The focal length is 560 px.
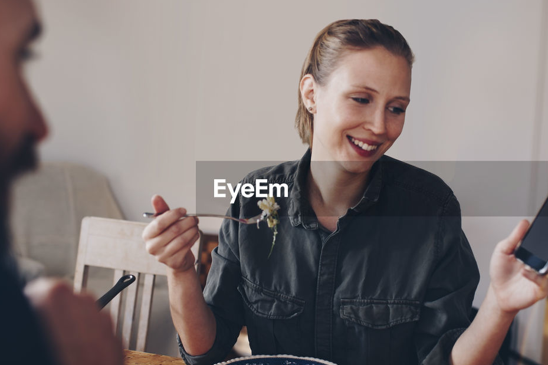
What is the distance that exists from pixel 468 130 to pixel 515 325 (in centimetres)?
89

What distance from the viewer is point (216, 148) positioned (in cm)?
273

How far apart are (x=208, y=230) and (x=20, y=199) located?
847 mm

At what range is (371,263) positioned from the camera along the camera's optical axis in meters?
1.19

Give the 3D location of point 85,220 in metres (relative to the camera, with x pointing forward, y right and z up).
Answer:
(1.54, -0.50, -0.10)

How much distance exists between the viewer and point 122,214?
2931mm

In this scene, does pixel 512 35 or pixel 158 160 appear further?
pixel 158 160

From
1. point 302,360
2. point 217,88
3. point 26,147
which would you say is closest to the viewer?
point 26,147

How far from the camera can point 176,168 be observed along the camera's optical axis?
2802 mm

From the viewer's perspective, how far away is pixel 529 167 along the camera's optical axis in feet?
7.61

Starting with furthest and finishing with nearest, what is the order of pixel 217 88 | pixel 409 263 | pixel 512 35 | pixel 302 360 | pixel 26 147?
pixel 217 88 > pixel 512 35 > pixel 409 263 > pixel 302 360 > pixel 26 147

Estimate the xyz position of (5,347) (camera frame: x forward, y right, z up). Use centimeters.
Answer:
(27, -13, -8)

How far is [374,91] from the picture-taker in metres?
1.14

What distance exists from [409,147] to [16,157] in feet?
7.37

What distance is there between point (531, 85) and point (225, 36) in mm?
1388

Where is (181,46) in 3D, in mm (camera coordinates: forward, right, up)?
(2737, -440, 648)

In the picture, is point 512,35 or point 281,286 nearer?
point 281,286

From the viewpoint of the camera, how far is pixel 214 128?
273 centimetres

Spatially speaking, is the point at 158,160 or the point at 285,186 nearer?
the point at 285,186

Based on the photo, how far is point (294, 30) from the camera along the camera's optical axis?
2587 mm

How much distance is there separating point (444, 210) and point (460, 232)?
0.06 meters

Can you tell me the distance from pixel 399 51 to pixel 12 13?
3.19ft

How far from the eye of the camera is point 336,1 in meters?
2.52
